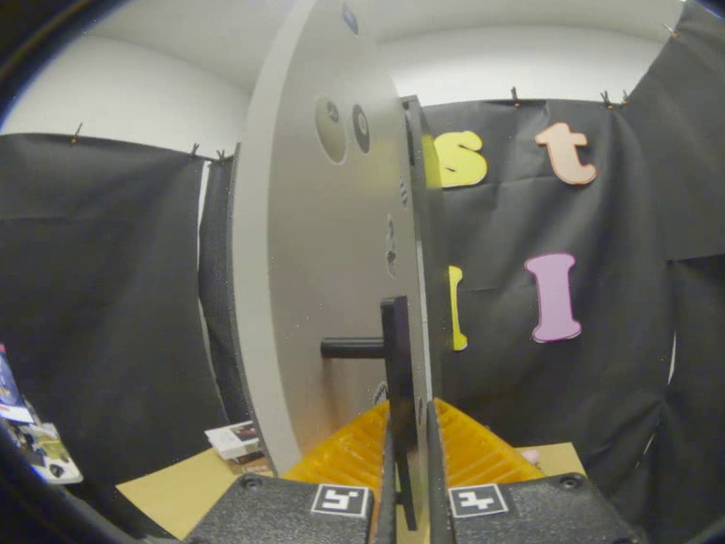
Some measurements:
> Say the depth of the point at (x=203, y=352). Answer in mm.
1054 millimetres
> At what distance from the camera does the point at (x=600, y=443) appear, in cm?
64.4 centimetres
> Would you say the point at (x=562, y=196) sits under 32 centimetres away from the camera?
No
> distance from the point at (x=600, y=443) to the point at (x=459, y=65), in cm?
187.0 centimetres
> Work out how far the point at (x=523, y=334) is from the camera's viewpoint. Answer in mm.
833 millimetres
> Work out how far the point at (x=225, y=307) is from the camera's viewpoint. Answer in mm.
1088 millimetres
